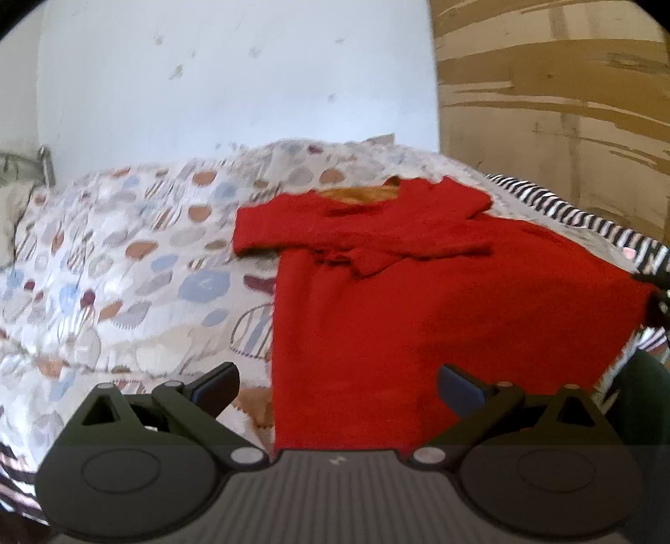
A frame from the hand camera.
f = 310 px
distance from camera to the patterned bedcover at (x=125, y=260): 433mm.
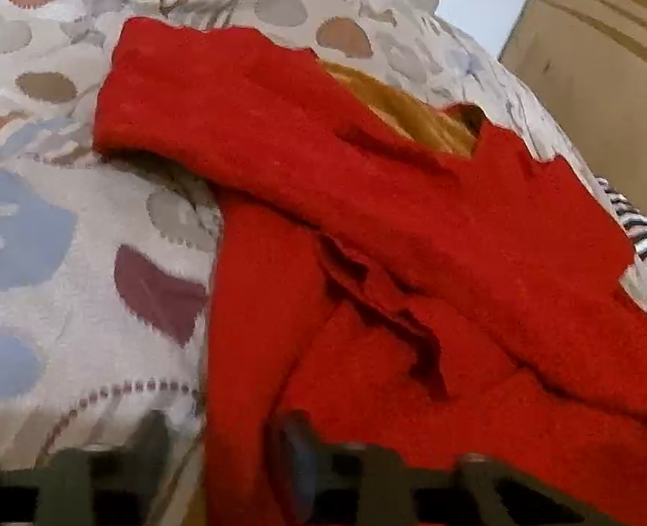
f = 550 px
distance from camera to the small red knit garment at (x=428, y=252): 245mm.
